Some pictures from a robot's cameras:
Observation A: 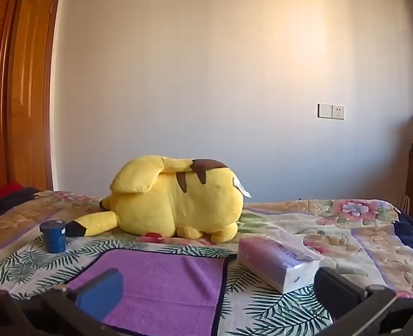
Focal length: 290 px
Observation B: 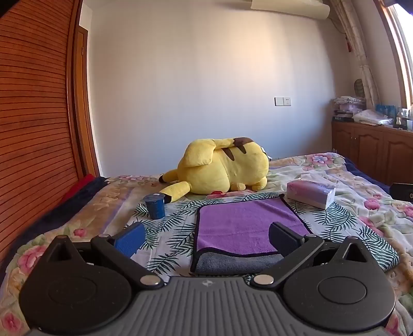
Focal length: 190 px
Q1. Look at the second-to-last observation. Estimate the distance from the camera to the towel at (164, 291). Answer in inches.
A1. 18.3 inches.

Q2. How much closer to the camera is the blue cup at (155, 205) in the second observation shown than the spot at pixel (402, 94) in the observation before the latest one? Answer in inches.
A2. 38.6 inches.

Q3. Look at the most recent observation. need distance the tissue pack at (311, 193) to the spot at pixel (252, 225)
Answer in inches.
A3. 8.8 inches.

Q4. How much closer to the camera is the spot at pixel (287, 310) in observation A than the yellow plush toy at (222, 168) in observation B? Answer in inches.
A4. 13.6 inches.

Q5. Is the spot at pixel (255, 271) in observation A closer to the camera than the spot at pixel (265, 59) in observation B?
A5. Yep.

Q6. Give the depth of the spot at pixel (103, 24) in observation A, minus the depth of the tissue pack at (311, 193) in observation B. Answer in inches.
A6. 48.7 inches.

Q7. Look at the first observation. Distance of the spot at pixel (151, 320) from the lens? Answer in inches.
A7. 14.9 inches.

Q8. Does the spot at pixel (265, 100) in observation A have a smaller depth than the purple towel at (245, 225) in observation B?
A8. Nope.

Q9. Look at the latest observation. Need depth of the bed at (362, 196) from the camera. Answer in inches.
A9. 22.4 inches.

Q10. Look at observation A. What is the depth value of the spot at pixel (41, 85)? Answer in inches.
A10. 69.3 inches.

